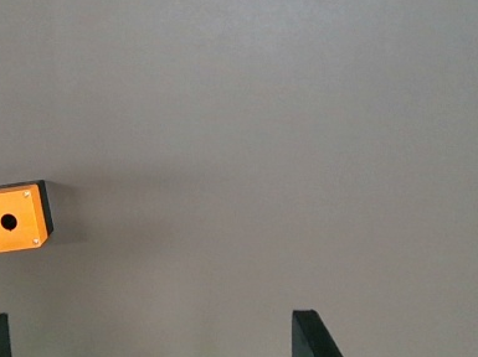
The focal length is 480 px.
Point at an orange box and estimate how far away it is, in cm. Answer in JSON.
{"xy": [13, 211], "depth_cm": 61.8}
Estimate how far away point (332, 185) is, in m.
0.670
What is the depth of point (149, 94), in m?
0.656
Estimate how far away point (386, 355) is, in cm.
70.7
